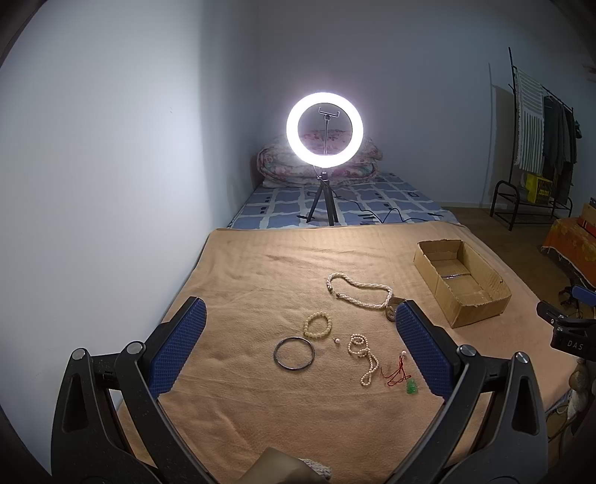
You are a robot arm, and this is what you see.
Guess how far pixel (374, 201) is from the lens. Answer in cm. 108.9 centimetres.
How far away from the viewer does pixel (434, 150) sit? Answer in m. 1.674 metres.
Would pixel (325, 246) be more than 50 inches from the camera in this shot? No.
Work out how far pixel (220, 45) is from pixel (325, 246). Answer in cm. 93.1 centimetres.
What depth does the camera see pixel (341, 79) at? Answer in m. 1.448 metres.
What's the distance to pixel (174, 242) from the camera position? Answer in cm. 53.0 centimetres.
